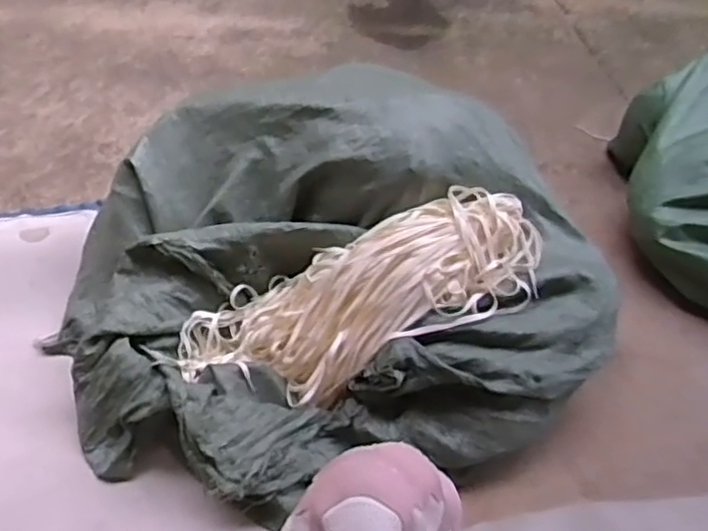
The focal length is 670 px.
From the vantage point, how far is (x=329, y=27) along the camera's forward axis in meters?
1.88

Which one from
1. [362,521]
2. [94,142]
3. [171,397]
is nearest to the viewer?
[362,521]

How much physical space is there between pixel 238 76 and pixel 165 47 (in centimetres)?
21.5

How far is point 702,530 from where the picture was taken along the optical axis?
102.4cm

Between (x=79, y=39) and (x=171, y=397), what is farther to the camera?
(x=79, y=39)

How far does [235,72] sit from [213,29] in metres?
0.20

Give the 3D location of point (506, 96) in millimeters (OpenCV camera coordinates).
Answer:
(380, -427, 1720)

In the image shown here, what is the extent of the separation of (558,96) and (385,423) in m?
1.14

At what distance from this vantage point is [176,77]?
159.1 centimetres

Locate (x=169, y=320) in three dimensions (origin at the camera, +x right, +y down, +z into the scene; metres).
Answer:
(-0.274, 0.081, 0.982)

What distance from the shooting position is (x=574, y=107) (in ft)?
5.73

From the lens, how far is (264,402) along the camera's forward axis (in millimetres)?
959

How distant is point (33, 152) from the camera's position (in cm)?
134.1

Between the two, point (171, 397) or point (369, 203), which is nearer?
point (171, 397)

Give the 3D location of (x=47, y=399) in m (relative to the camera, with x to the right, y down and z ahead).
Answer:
(-0.460, 0.202, 0.979)

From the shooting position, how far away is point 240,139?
103.5 cm

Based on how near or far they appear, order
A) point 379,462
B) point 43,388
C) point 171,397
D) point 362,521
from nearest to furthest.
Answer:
point 362,521
point 379,462
point 171,397
point 43,388

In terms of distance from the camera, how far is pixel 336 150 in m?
0.99

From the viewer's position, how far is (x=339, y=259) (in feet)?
3.23

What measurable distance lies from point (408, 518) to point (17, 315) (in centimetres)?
82.3

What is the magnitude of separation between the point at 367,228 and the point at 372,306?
13.8cm

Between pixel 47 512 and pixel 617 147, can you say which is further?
pixel 617 147

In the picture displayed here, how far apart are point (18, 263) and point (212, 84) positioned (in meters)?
0.69
